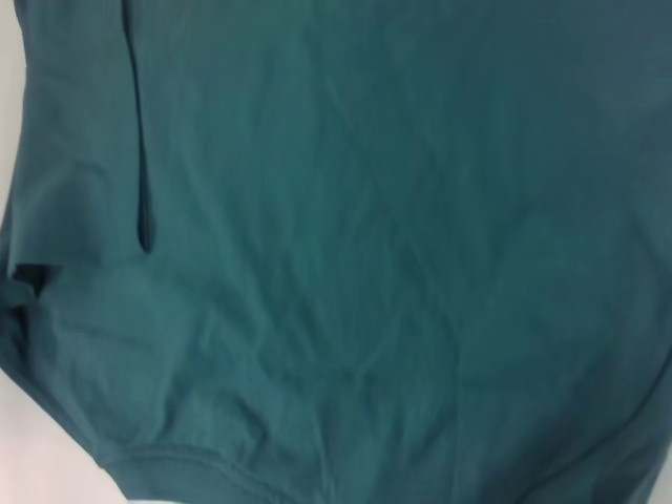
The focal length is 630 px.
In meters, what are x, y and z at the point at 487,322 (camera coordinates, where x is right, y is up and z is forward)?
(0.056, -0.026, 0.246)

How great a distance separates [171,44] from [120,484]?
252mm

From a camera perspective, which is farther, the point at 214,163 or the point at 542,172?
the point at 214,163

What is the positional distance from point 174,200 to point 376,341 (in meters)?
0.15

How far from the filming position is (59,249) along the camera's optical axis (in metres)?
0.41

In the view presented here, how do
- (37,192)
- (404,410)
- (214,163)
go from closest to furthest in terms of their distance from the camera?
(404,410), (214,163), (37,192)

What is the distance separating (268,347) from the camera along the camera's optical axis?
12.02 inches

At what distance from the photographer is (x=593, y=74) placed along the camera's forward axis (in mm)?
229

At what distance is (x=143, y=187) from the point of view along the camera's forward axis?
376 mm

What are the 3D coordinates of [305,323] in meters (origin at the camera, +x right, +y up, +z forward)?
(-0.017, -0.032, 0.295)

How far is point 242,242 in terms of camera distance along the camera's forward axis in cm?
32.5

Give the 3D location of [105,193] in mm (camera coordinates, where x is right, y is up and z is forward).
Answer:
(-145, 38, 393)

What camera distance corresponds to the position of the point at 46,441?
16.33 inches

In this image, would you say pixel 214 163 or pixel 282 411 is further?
pixel 214 163

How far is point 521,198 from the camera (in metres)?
0.24

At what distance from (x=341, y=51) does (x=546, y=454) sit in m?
0.19

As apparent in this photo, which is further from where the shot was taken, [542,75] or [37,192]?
[37,192]

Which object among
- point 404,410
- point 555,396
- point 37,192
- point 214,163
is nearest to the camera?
point 555,396

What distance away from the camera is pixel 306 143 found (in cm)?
30.7

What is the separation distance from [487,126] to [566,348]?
0.296 ft

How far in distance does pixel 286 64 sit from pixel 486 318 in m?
0.16

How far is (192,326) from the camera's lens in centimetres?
33.8

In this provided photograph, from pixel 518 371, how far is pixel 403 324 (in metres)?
0.05
